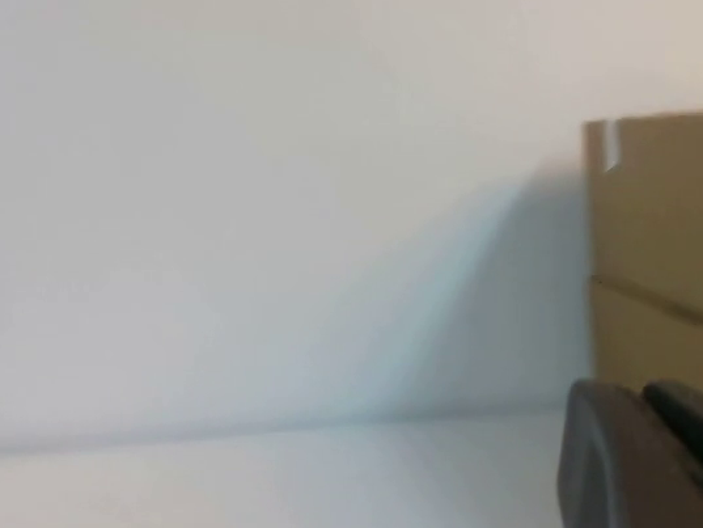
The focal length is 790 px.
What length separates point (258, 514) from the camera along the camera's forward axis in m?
0.511

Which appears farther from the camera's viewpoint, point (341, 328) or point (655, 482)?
point (341, 328)

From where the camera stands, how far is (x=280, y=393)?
616mm

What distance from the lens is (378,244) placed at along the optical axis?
59.6cm

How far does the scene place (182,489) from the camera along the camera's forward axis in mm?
550

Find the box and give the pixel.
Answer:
[670,236]

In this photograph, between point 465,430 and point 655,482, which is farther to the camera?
point 465,430

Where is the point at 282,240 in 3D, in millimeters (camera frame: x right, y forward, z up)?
(-52, 588, 18)

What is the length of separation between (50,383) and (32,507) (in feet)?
0.320

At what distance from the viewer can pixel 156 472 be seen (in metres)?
0.577

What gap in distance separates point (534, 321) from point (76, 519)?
14.22 inches

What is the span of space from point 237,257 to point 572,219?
254 mm

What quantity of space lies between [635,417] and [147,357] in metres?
0.532

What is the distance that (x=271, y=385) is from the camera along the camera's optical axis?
2.012 ft

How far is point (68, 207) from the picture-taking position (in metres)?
0.567

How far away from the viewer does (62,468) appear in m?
0.591

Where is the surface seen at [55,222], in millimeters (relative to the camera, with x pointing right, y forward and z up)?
(-214, 568, 30)

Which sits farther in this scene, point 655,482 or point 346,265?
point 346,265
